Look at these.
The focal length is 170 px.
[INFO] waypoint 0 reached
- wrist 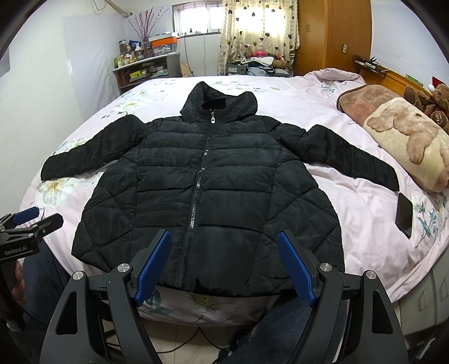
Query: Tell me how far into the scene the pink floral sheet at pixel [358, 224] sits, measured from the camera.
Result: 25.1 cm.
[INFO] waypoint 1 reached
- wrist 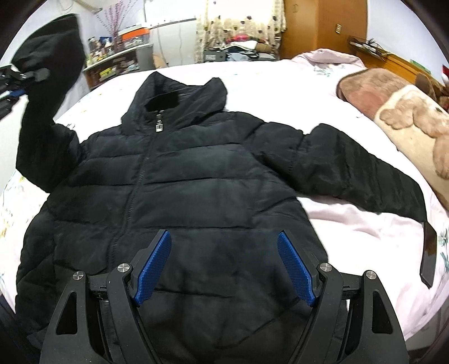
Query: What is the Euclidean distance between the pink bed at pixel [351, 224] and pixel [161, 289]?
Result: 24.8 cm.
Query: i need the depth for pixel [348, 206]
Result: 19.7 cm.
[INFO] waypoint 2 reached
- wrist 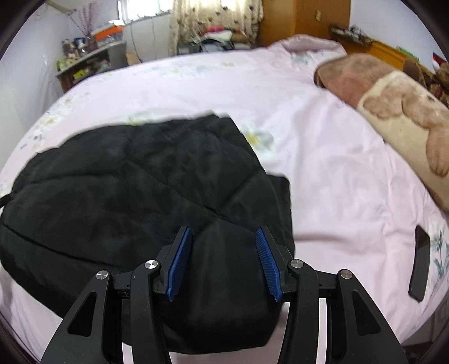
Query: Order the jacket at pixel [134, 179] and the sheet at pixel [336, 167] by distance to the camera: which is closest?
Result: The jacket.
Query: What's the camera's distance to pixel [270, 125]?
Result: 32.4 cm.
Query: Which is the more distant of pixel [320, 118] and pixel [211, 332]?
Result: Pixel [320, 118].
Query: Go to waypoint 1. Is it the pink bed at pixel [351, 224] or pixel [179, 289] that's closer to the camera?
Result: Pixel [179, 289].
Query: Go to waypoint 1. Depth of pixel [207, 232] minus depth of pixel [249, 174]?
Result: -5.5 cm.
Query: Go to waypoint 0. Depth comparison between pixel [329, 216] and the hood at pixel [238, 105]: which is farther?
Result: The hood at pixel [238, 105].
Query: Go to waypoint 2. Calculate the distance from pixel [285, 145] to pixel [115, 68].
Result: 168.7 cm.
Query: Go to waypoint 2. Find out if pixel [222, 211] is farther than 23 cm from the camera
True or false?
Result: False.
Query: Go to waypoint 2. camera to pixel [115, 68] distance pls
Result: 106.5 cm.
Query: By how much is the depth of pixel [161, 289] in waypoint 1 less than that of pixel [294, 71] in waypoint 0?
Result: 139.9 cm.
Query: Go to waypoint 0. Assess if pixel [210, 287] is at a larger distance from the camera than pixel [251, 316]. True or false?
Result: False.
